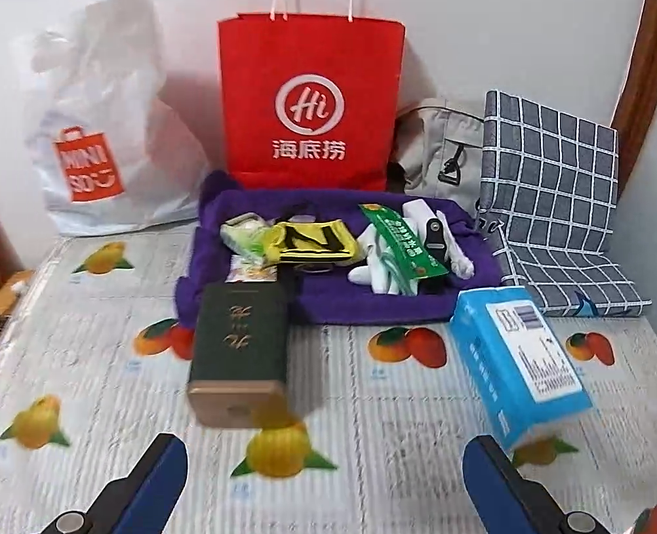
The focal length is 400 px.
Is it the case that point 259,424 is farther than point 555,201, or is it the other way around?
point 555,201

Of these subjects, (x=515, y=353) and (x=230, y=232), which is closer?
(x=515, y=353)

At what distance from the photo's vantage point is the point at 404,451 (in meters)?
0.318

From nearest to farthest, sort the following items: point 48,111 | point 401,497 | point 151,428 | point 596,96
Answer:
1. point 401,497
2. point 151,428
3. point 48,111
4. point 596,96

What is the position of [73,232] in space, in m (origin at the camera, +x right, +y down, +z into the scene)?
(-0.371, -0.064, 0.506)

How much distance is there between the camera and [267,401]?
0.297 meters

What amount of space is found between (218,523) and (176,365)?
163 millimetres

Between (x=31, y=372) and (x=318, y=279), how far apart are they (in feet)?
1.141

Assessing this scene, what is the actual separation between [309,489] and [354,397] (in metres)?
0.100

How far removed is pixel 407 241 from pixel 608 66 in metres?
0.579

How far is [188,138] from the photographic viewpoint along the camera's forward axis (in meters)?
0.498

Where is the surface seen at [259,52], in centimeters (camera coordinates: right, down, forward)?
(-8.2, -26.8, 44.5)

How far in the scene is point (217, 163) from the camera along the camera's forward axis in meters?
0.568

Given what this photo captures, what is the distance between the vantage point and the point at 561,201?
529mm

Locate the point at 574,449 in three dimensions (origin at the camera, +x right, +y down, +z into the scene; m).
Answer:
(0.251, 0.173, 0.320)

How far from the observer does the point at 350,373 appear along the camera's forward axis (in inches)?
14.89

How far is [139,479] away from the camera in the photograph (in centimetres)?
7.8

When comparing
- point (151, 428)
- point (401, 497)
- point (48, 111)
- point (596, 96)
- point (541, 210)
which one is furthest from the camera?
point (596, 96)

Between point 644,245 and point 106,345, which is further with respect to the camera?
point 644,245

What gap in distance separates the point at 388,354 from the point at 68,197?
0.450 m

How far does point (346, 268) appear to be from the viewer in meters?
0.484

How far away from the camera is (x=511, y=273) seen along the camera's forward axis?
459 millimetres

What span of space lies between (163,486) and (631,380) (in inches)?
20.95
